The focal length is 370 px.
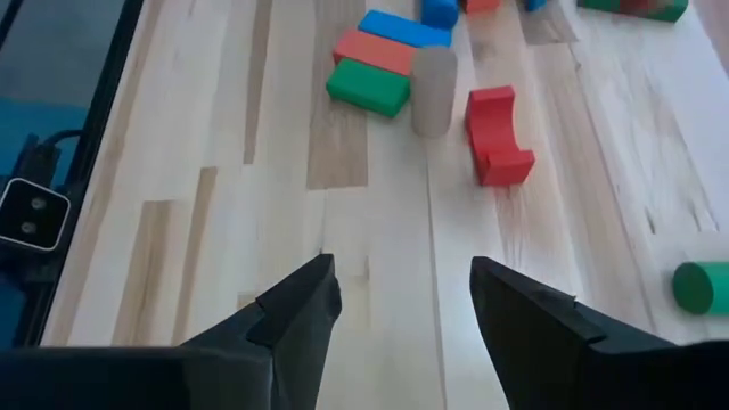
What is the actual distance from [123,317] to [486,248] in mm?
253

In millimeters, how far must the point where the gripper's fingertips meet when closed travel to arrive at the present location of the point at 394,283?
134

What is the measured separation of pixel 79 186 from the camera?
0.297 m

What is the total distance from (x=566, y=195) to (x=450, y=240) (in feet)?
0.278

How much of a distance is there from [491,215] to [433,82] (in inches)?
3.76

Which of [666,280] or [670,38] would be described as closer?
[666,280]

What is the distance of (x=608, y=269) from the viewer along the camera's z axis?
0.741 feet

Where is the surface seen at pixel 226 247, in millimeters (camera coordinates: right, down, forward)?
(-104, 29, 264)

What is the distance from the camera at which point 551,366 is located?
6.4 centimetres

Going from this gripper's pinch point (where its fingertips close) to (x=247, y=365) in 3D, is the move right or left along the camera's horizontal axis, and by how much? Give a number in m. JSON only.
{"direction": "left", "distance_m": 0.028}

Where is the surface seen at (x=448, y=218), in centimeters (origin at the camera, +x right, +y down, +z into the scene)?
(5.3, 0.7, 25.1)

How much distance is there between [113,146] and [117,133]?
0.013 meters

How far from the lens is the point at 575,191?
0.810ft

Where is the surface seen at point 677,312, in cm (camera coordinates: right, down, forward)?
(17.8, 6.1, 21.2)

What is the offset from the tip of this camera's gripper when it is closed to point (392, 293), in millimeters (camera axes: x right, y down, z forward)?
(4, 37, 128)

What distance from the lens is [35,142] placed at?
10.86 inches

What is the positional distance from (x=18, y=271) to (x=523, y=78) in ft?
1.332

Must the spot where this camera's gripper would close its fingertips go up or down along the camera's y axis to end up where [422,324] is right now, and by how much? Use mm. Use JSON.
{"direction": "down", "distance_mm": 54}

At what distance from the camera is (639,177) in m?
0.245

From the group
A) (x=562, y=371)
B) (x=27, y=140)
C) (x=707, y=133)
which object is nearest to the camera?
(x=562, y=371)

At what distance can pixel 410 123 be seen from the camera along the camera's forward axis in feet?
0.931

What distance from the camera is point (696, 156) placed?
0.805 feet

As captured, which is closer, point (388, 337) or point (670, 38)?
point (388, 337)

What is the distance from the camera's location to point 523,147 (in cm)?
26.4

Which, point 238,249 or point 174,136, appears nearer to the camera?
point 238,249

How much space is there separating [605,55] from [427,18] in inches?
5.59

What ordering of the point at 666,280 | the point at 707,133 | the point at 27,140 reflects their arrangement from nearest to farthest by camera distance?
the point at 666,280 < the point at 707,133 < the point at 27,140
